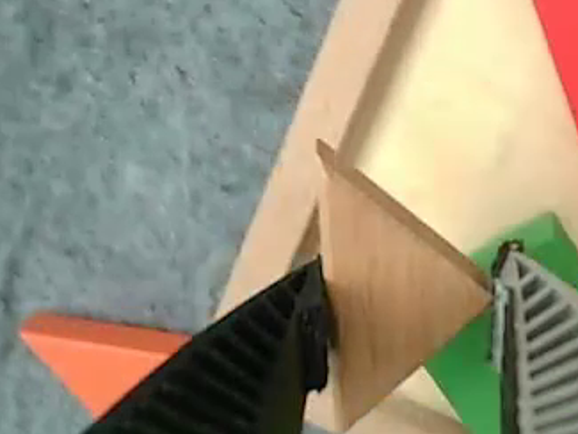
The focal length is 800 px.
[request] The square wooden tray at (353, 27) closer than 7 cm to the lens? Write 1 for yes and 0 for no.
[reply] 0
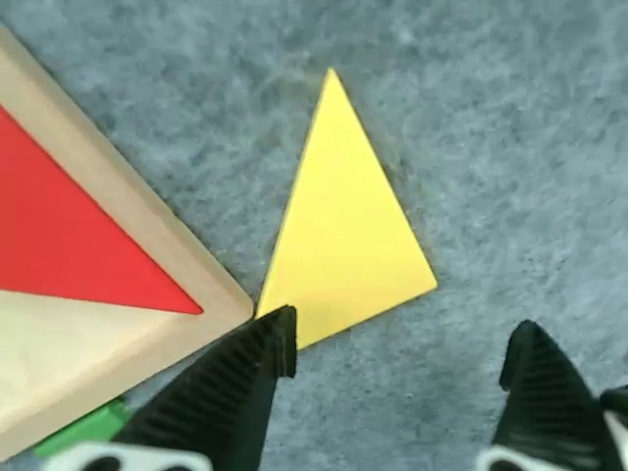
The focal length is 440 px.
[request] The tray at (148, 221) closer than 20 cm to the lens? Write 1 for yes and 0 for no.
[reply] 1
